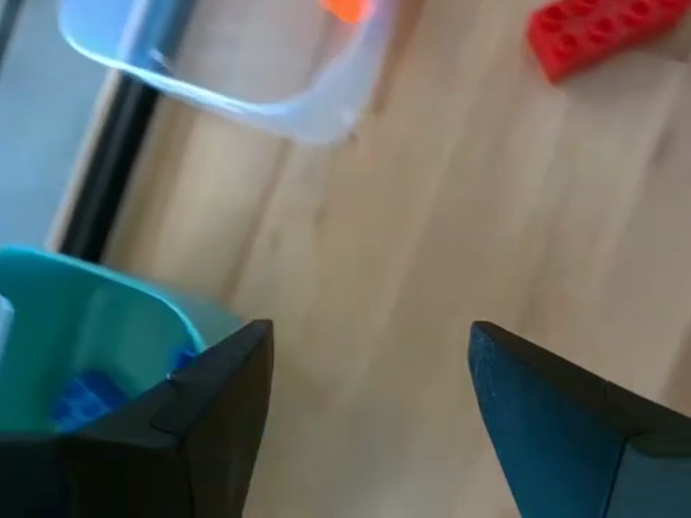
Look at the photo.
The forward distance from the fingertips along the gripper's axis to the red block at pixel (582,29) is 5.8 in.
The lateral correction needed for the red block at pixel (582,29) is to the right.
